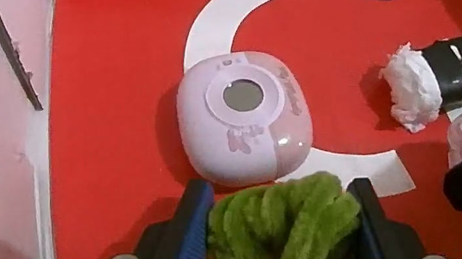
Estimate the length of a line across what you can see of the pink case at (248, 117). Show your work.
Real span ~ 4.3 cm
Edge pixels: (180, 130), (306, 107)
Span in the image = sqrt((306 - 180)**2 + (130 - 107)**2) = 128 px
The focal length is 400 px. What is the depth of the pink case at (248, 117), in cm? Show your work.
Distance from the camera = focal length * real span / span in the image = 400 * 4.3 / 128 = 13.4 cm
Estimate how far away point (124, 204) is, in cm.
12.8
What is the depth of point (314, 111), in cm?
16.4
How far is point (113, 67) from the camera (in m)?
0.163
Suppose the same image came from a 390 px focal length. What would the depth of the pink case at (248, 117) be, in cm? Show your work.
Distance from the camera = focal length * real span / span in the image = 390 * 4.3 / 128 = 13.1 cm
